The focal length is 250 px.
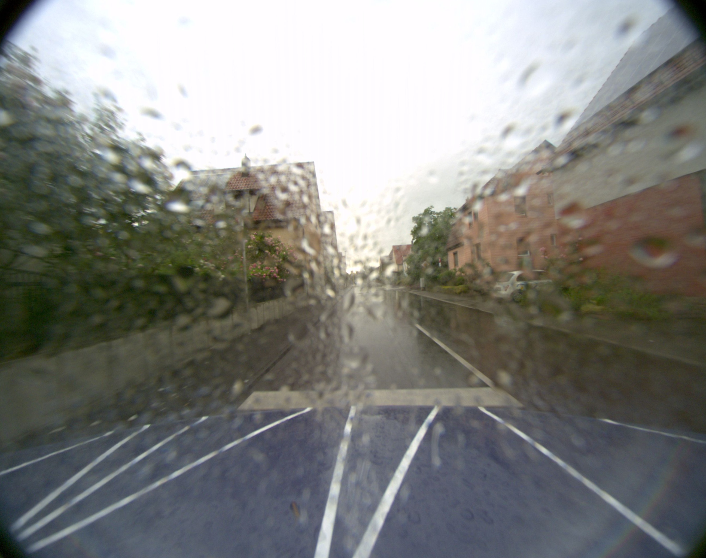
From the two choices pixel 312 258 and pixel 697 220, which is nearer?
pixel 697 220

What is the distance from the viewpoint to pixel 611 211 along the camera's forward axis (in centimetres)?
865

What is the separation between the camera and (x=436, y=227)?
33.7 meters

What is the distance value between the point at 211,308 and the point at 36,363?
2893mm

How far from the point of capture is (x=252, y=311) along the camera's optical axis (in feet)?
24.0

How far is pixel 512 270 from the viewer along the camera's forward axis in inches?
661

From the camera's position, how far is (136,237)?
3834 mm

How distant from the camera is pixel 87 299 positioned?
9.93 feet

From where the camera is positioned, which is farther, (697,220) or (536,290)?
(536,290)

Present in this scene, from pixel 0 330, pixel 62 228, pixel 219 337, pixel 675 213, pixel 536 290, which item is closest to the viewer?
pixel 0 330

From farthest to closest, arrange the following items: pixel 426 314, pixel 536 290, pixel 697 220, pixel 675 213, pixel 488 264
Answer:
pixel 426 314 → pixel 488 264 → pixel 536 290 → pixel 675 213 → pixel 697 220

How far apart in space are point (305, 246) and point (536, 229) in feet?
50.8

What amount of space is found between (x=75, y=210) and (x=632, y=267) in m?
13.1

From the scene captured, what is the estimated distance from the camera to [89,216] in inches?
118

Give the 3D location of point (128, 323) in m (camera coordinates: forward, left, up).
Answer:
(3.54, 3.23, -0.59)

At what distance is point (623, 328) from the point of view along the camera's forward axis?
6738 millimetres

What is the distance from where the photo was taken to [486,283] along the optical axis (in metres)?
17.7

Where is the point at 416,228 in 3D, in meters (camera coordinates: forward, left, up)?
(37.46, -9.36, 7.99)

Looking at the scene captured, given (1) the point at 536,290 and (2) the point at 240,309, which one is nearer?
(2) the point at 240,309

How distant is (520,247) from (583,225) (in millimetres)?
7498

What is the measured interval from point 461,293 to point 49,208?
18.0 m

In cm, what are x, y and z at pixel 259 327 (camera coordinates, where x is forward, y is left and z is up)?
(777, 297, -142)

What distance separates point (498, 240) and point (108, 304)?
62.5 feet
